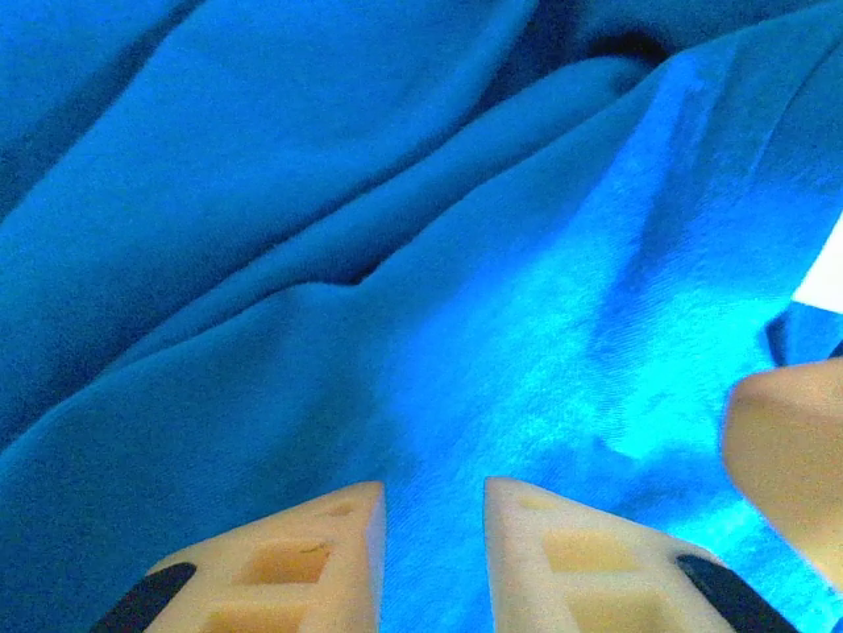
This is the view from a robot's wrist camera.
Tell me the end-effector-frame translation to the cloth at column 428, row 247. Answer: The move is 1 millimetre to the left, 42 millimetres up and 23 millimetres forward.
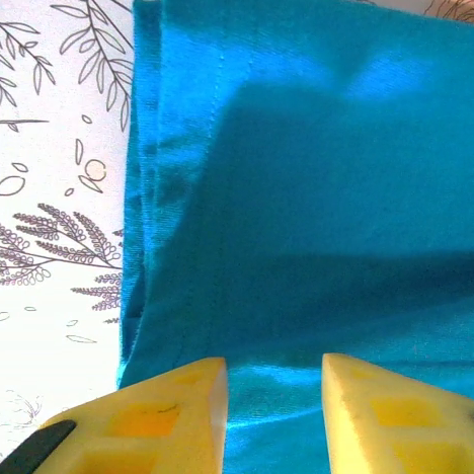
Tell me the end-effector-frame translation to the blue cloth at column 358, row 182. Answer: The move is 26 millimetres to the right, 32 millimetres up and 46 millimetres forward.
